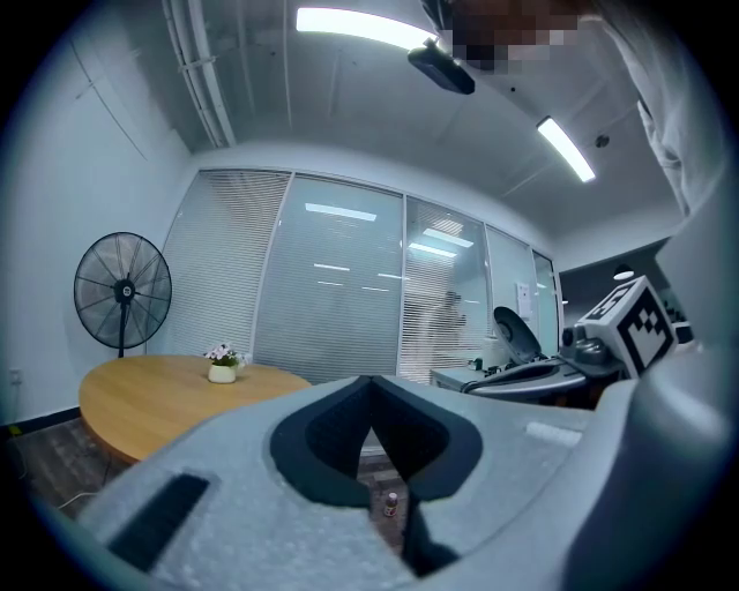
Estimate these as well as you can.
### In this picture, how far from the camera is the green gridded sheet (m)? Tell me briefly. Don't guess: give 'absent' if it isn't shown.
absent

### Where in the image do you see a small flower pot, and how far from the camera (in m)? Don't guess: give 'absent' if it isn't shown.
(x=221, y=372), 0.58 m

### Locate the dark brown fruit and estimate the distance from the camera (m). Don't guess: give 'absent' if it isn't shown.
absent

